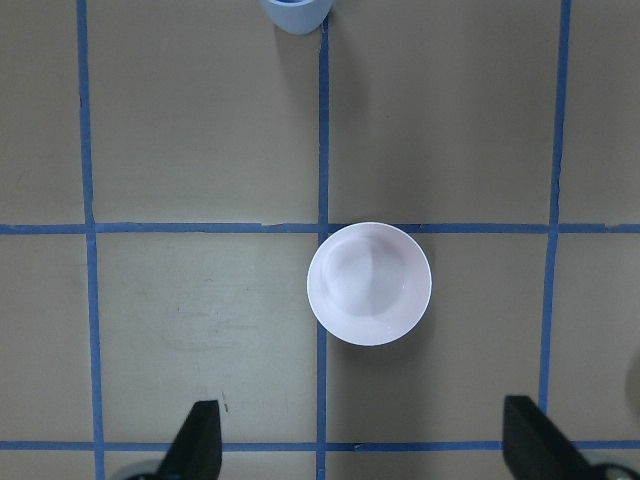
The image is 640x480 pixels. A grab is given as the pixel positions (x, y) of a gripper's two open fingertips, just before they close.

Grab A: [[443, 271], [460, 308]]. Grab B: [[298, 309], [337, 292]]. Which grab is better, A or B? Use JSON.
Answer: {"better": "B", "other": "misses"}

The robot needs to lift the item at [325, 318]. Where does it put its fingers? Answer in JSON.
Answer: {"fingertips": [[385, 302], [405, 338]]}

